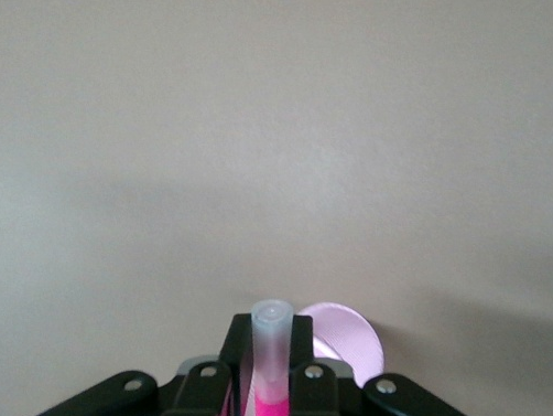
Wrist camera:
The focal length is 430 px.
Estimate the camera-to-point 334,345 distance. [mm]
314 mm
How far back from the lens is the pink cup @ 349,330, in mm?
320 mm
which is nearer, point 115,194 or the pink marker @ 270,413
the pink marker @ 270,413
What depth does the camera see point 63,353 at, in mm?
469 mm
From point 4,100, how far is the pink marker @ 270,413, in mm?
519 mm
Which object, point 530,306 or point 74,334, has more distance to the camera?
point 74,334
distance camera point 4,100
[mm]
514 mm
